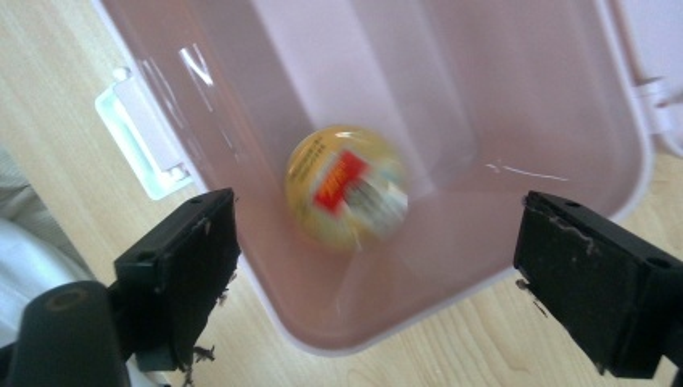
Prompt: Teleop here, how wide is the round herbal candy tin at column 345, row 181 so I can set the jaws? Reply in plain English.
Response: My estimate is 0.079 m.

